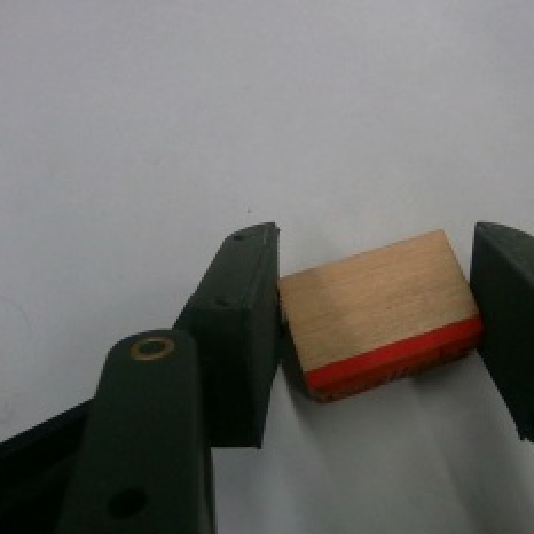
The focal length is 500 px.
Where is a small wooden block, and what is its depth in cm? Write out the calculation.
Position in the image: (372, 312)
Endpoints: (293, 343), (468, 289)
Span in pixels = √((468 - 293)² + (343 - 289)²) = 183 px
True span ≈ 3.5 cm
Depth = focal length · true span / span in pixels = 500 · 3.5 / 183 = 9.6 cm
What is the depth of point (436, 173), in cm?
12.4
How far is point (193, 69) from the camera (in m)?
0.141
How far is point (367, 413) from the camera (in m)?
0.102
